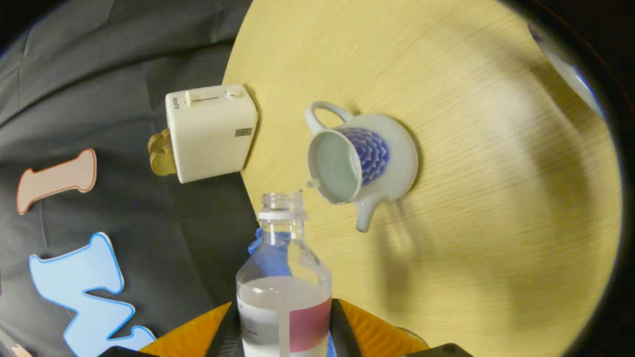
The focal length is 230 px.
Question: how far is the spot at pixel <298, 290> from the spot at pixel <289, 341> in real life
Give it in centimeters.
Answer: The distance is about 3.7 centimeters.

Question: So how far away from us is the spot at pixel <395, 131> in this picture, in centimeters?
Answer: Maybe 18.3 centimeters.

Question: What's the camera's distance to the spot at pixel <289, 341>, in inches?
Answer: Maybe 3.8 inches.

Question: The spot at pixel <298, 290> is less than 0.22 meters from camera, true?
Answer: Yes.

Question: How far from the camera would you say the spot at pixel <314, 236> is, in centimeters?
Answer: Roughly 37.9 centimeters from the viewpoint.

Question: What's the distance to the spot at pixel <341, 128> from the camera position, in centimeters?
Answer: It's about 17.7 centimeters away.

